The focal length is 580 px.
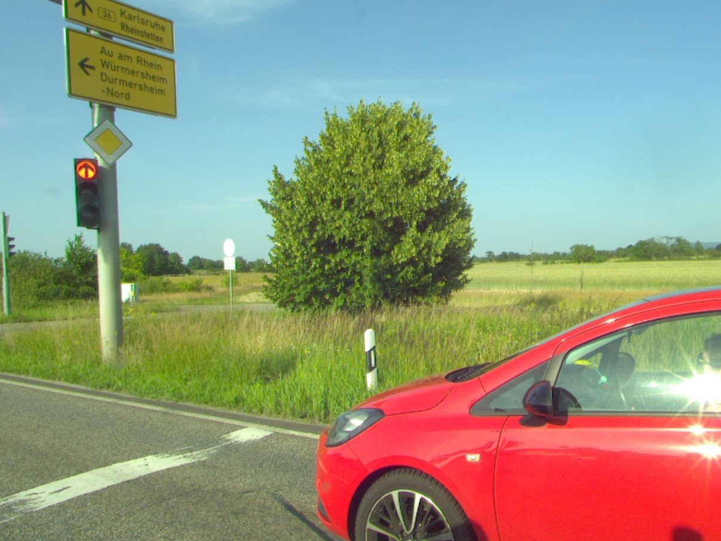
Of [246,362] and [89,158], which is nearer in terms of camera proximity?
[246,362]

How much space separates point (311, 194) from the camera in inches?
703

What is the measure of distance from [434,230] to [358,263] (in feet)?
8.72

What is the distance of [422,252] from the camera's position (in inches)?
684

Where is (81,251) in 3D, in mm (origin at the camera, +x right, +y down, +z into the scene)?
(-14388, -942, 31680)

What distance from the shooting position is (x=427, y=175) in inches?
741

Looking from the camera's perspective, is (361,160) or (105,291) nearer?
(361,160)

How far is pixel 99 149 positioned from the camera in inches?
417

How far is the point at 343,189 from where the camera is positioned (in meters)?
17.4

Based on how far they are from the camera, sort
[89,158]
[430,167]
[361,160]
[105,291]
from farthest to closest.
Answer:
[105,291] → [430,167] → [361,160] → [89,158]

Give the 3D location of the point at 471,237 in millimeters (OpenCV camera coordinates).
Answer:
(4019, -1163, 20717)

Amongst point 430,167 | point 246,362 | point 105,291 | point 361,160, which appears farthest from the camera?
point 105,291

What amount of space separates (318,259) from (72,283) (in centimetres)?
1931

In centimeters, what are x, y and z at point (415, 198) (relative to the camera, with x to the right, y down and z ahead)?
(164, -204, 1719)

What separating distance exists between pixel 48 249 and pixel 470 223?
24217mm

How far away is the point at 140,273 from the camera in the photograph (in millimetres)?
80105

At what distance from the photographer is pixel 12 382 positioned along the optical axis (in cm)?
941

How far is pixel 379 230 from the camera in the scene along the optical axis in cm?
1713

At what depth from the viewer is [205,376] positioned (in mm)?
8772

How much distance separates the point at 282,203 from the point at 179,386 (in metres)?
10.6

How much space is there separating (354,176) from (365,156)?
680 millimetres

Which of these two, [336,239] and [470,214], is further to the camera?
[470,214]

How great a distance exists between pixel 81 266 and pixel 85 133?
2377 cm
